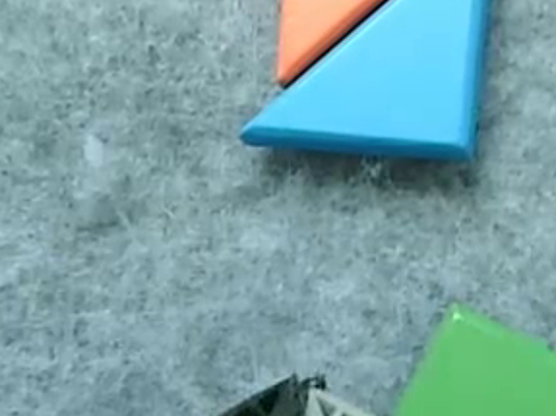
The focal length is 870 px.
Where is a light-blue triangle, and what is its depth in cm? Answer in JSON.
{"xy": [396, 91], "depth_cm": 12.5}
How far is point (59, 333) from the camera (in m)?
0.141
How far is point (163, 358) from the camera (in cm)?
13.8
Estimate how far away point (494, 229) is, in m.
0.130
